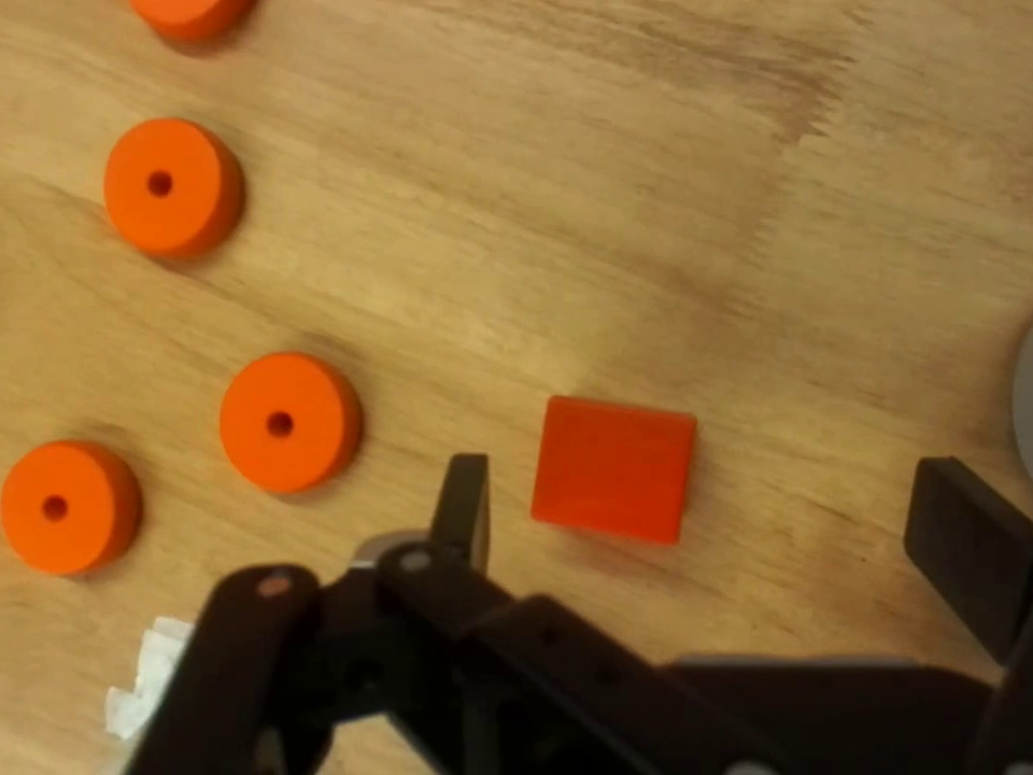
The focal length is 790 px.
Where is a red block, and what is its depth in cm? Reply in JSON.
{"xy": [616, 448], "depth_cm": 17.0}
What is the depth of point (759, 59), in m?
0.20
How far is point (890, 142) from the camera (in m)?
0.19
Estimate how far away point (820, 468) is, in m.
0.20
